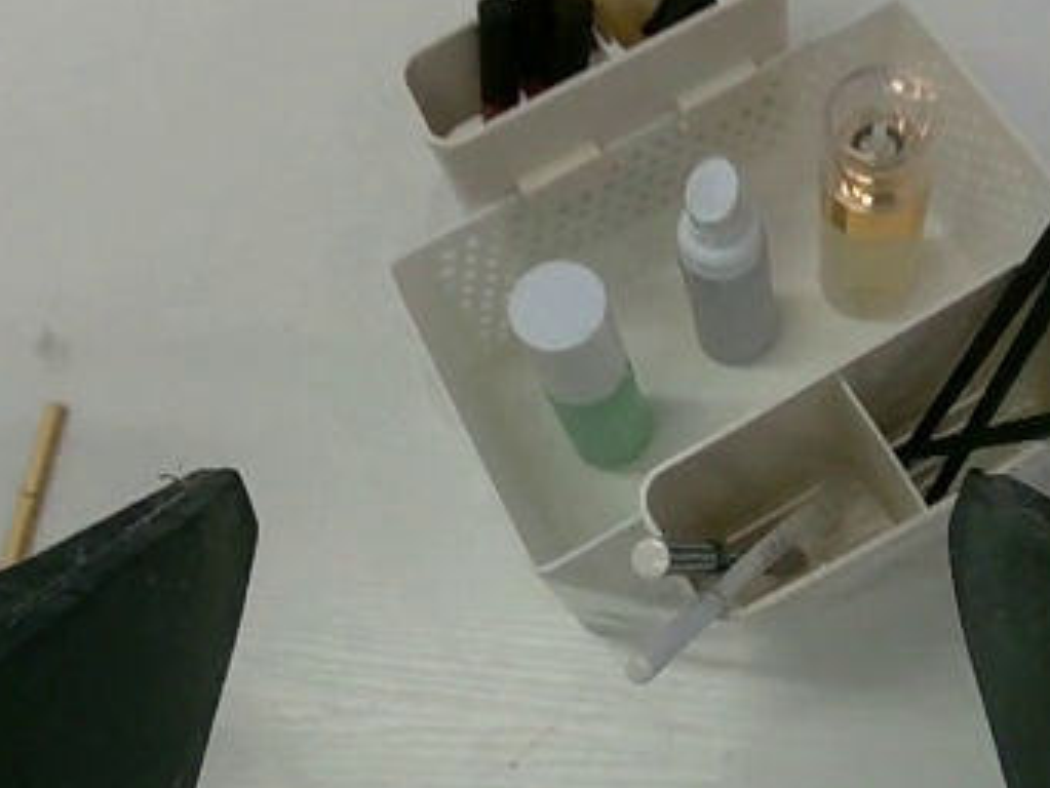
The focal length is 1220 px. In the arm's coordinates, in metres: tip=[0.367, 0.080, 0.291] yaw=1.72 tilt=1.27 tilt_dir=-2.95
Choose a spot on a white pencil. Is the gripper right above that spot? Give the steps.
White pencil: at (725, 598)
Spot straight below the gripper: (730, 730)
Offset right in the image ~ 0.007 m
Offset up in the image ~ 0.020 m
Image right, in the arm's axes = (cos(yaw), sin(yaw)) = (cos(1.72), sin(1.72)) = (-0.149, 0.989)
Image up, in the arm's axes = (-sin(yaw), cos(yaw)) = (-0.989, -0.149)
Move = offset right * image right + offset up * image up = 0.007 * (-0.149, 0.989) + 0.020 * (-0.989, -0.149) = (-0.021, 0.004) m
Goal = tip + move = (0.367, 0.080) + (-0.021, 0.004) = (0.346, 0.084) m
Length of the move = sqrt((-0.021)**2 + 0.004**2) = 0.021 m
Lined up (within 0.02 m)? 0.021 >= 0.02, so no
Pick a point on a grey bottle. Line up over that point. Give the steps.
Grey bottle: at (728, 275)
Spot straight below the gripper: (730, 730)
Offset right in the image ~ 0.010 m
Offset up in the image ~ 0.136 m
Image right, in the arm's axes = (cos(yaw), sin(yaw)) = (cos(1.72), sin(1.72)) = (-0.149, 0.989)
Image up, in the arm's axes = (-sin(yaw), cos(yaw)) = (-0.989, -0.149)
Move = offset right * image right + offset up * image up = 0.010 * (-0.149, 0.989) + 0.136 * (-0.989, -0.149) = (-0.136, -0.010) m
Goal = tip + move = (0.367, 0.080) + (-0.136, -0.010) = (0.231, 0.070) m
Length of the move = sqrt((-0.136)**2 + (-0.010)**2) = 0.136 m
Already lined up (within 0.02 m)? 0.136 >= 0.02, so no
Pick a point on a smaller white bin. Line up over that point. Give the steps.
Smaller white bin: at (635, 56)
Spot straight below the gripper: (730, 730)
Offset right in the image ~ -0.013 m
Offset up in the image ~ 0.185 m
Image right, in the arm's axes = (cos(yaw), sin(yaw)) = (cos(1.72), sin(1.72)) = (-0.149, 0.989)
Image up, in the arm's axes = (-sin(yaw), cos(yaw)) = (-0.989, -0.149)
Move = offset right * image right + offset up * image up = -0.013 * (-0.149, 0.989) + 0.185 * (-0.989, -0.149) = (-0.181, -0.040) m
Goal = tip + move = (0.367, 0.080) + (-0.181, -0.040) = (0.186, 0.040) m
Length of the move = sqrt((-0.181)**2 + (-0.040)**2) = 0.185 m
Already lined up (within 0.02 m)? 0.185 >= 0.02, so no
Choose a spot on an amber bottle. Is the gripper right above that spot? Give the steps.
Amber bottle: at (872, 176)
Spot straight below the gripper: (730, 730)
Offset right in the image ~ 0.058 m
Offset up in the image ~ 0.156 m
Image right, in the arm's axes = (cos(yaw), sin(yaw)) = (cos(1.72), sin(1.72)) = (-0.149, 0.989)
Image up, in the arm's axes = (-sin(yaw), cos(yaw)) = (-0.989, -0.149)
Move = offset right * image right + offset up * image up = 0.058 * (-0.149, 0.989) + 0.156 * (-0.989, -0.149) = (-0.163, 0.034) m
Goal = tip + move = (0.367, 0.080) + (-0.163, 0.034) = (0.204, 0.114) m
Length of the move = sqrt((-0.163)**2 + 0.034**2) = 0.167 m
Lined up (within 0.02 m)? 0.167 >= 0.02, so no
